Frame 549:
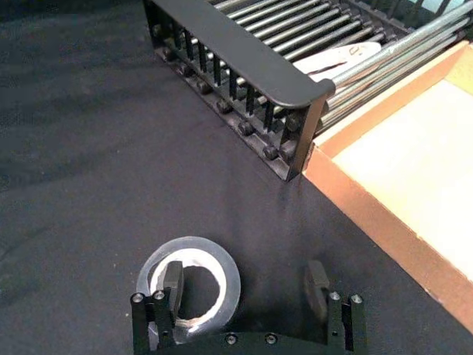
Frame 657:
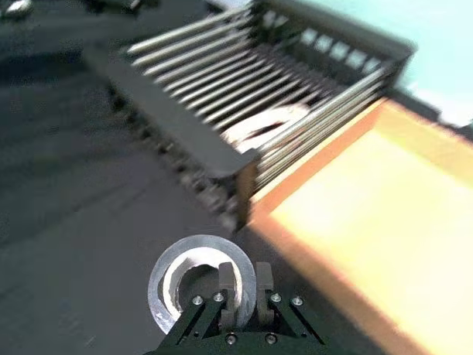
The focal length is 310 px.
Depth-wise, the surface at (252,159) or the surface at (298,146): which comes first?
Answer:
surface at (252,159)
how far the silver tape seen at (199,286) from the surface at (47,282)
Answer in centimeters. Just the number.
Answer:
11.9
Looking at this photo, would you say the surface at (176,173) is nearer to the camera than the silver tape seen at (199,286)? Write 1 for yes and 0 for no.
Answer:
0
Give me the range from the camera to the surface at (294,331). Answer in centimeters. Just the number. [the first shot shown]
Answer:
17.8
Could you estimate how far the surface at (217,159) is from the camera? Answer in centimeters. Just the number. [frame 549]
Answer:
24.8
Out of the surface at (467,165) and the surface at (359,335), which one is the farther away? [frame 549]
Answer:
surface at (467,165)
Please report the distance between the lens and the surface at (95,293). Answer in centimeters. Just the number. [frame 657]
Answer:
22.9
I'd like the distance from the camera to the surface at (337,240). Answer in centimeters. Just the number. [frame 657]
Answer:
26.2
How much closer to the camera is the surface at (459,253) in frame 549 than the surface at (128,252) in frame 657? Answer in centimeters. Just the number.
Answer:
4.8
